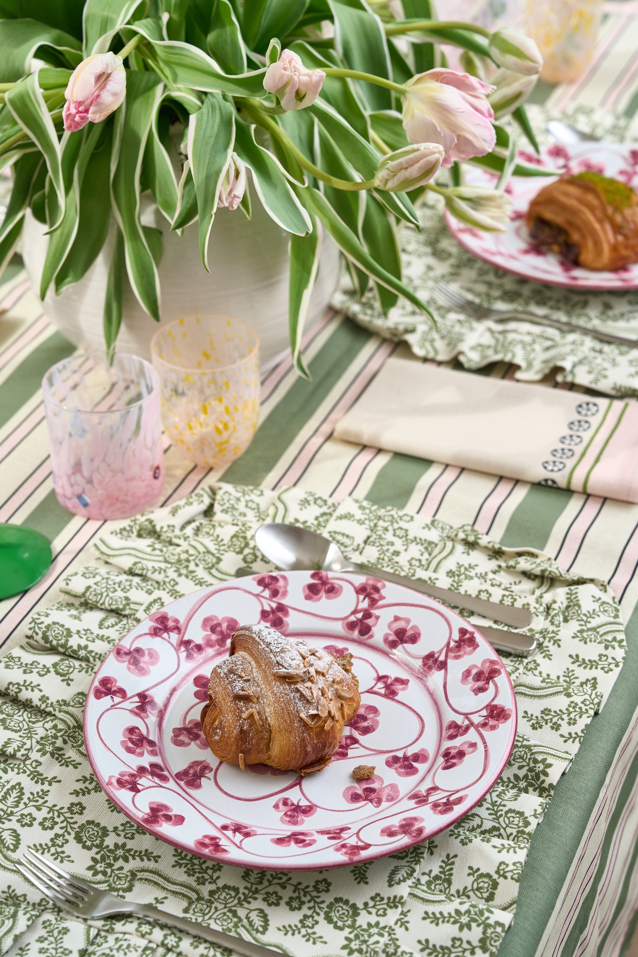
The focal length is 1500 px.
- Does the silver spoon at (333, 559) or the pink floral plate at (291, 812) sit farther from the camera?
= silver spoon
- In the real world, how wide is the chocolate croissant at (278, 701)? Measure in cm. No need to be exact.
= 9
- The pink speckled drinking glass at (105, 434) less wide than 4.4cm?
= no
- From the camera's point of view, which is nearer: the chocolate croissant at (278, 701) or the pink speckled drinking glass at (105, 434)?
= chocolate croissant
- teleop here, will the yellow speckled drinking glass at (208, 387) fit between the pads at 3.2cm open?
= no
